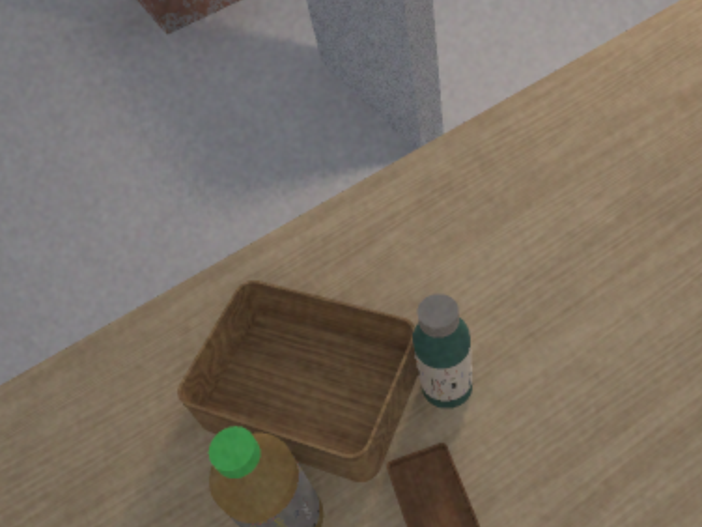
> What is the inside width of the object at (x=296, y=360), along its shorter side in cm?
12.5
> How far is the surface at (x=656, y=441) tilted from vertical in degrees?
90
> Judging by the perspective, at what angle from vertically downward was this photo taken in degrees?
40
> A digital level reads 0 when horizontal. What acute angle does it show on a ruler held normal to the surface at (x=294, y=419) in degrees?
90
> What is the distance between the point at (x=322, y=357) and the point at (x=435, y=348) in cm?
15.0
